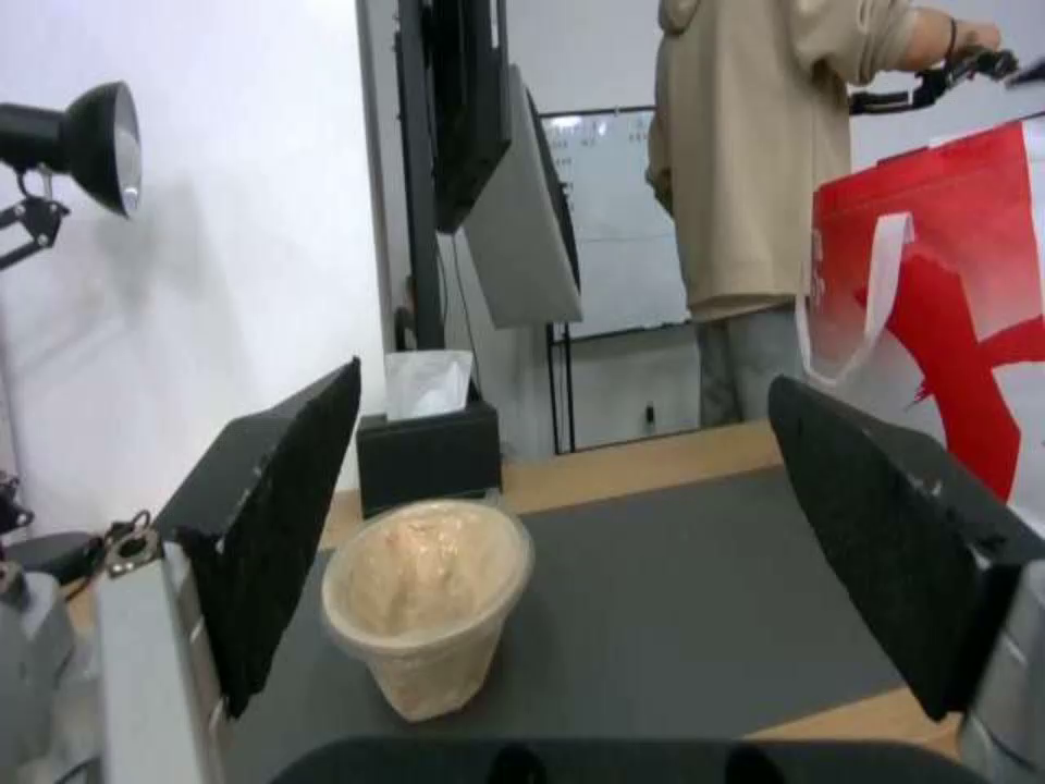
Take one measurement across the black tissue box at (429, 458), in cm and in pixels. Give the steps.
Actual size ≈ 19.8 cm
Endpoints: (359, 468), (499, 449)
Size in pixels = √((499 - 359)² + (468 - 449)²) = 141 px
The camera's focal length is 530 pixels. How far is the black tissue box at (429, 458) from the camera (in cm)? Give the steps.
Depth = focal length · actual size / size in pixels = 530 · 19.8 / 141 = 74.4 cm
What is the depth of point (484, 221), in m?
2.05
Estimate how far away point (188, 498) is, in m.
0.08
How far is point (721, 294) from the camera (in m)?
1.24
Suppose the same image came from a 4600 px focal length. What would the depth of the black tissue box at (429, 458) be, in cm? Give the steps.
Depth = focal length · actual size / size in pixels = 4600 · 19.8 / 141 = 646.0 cm
